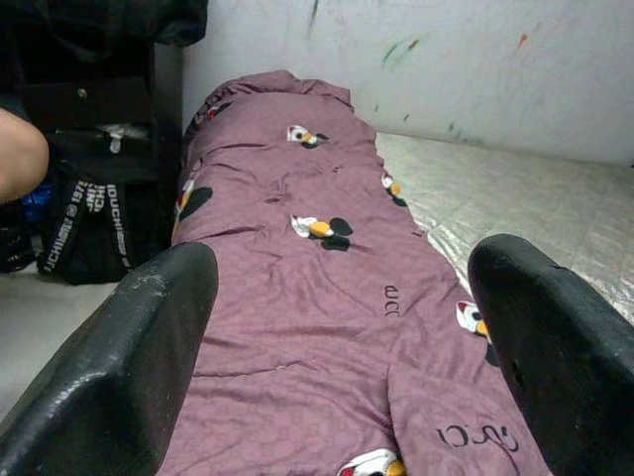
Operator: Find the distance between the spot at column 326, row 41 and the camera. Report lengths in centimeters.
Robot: 133.0
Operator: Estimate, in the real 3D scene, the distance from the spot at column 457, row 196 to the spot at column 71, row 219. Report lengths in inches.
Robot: 40.4
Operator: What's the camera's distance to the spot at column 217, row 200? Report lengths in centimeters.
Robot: 84.4
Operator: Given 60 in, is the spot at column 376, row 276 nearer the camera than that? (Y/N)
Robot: Y
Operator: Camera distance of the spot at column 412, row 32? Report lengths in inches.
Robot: 53.3
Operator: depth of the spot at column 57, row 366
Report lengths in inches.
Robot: 2.2
